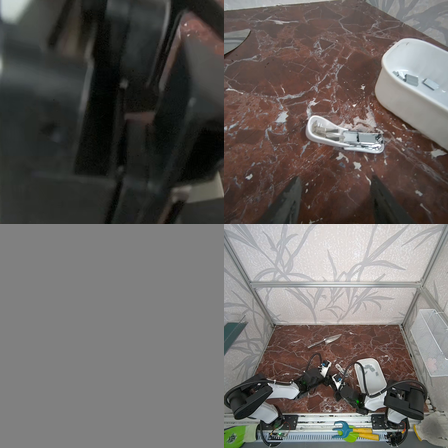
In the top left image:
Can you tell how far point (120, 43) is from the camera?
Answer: About 3.0 inches.
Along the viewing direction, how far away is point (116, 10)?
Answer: About 2.8 inches.
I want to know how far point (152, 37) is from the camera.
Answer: About 2.9 inches.
